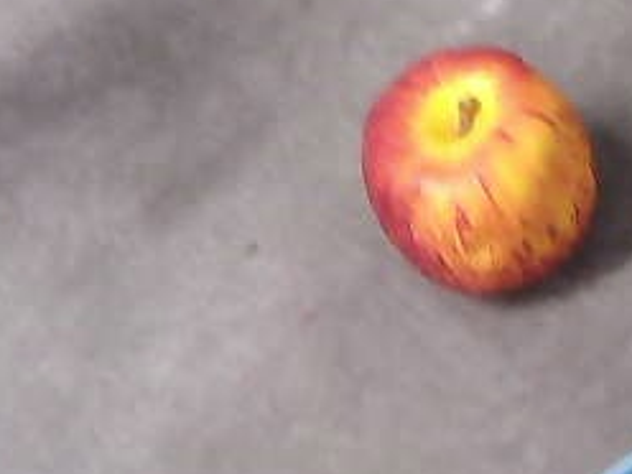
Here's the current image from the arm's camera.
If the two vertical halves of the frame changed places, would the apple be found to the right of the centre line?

No

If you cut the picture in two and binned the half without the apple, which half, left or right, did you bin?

Left

